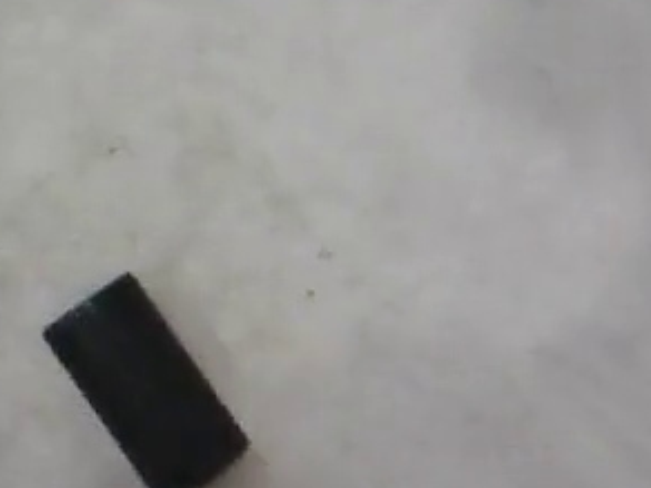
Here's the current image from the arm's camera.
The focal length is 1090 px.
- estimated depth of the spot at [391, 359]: 19.0 cm
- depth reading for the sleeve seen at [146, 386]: 17.3 cm
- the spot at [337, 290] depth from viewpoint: 18.9 cm
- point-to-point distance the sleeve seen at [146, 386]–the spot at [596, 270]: 8.0 cm
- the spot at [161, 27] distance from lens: 18.5 cm
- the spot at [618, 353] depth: 19.5 cm
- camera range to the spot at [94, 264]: 18.4 cm
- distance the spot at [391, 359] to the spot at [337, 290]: 1.5 cm
